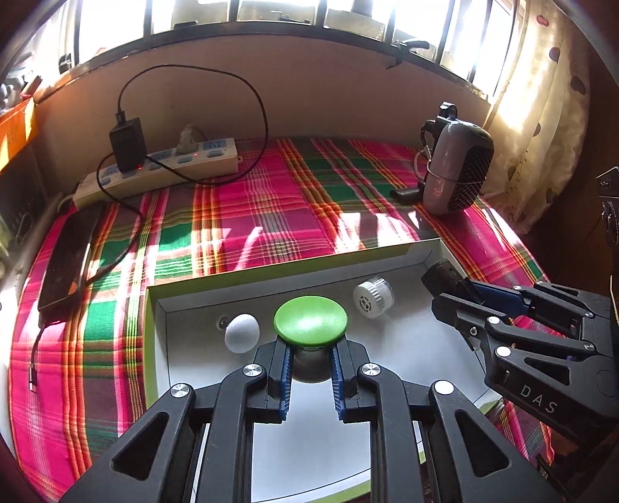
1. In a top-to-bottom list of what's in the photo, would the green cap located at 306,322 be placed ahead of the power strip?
no
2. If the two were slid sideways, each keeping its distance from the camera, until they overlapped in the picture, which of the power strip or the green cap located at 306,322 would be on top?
the green cap
